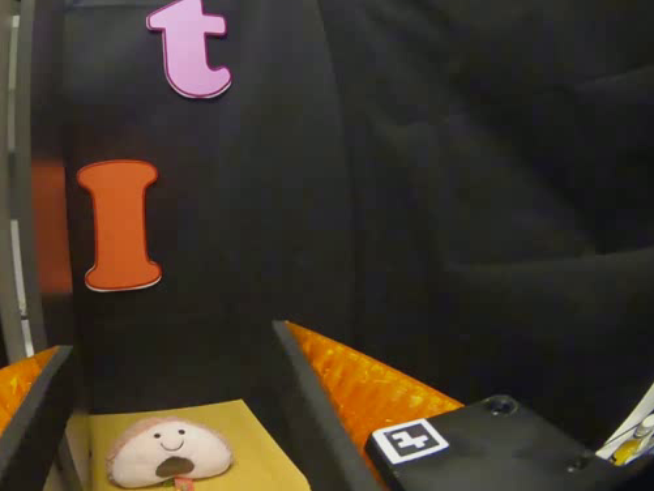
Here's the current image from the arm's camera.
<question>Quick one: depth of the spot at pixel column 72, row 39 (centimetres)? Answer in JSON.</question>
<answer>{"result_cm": 68.2}</answer>
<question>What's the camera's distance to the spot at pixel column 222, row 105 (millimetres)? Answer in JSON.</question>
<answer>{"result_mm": 884}</answer>
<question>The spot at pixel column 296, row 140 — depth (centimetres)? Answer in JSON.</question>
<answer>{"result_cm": 98.6}</answer>
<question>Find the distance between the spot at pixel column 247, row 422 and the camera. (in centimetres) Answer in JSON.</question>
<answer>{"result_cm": 94.4}</answer>
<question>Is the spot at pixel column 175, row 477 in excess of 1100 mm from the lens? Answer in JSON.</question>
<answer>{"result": false}</answer>
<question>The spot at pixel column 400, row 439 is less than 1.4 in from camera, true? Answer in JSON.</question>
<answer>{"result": false}</answer>
